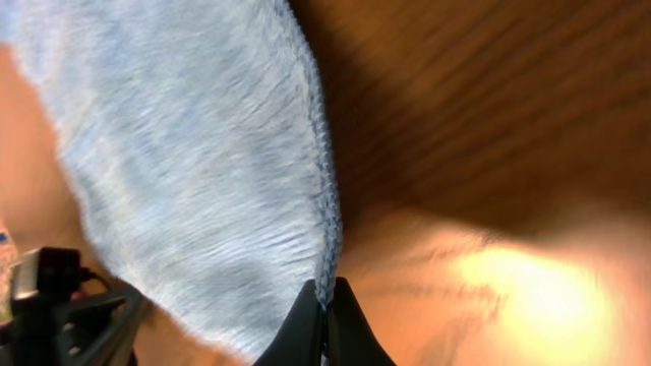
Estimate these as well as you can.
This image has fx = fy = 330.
What is the distance between the camera and the spot at pixel (322, 168)?
A) 0.172 m
B) 0.058 m
C) 0.083 m
D) 0.119 m
=> D) 0.119 m
For the log: distance between the spot at pixel (366, 310) and the spot at pixel (318, 54)?
A) 0.437 m
B) 0.206 m
C) 0.046 m
D) 0.097 m
=> D) 0.097 m
What's the distance between the spot at pixel (322, 168) and the spot at pixel (365, 115)?
A) 0.014 m
B) 0.027 m
=> B) 0.027 m
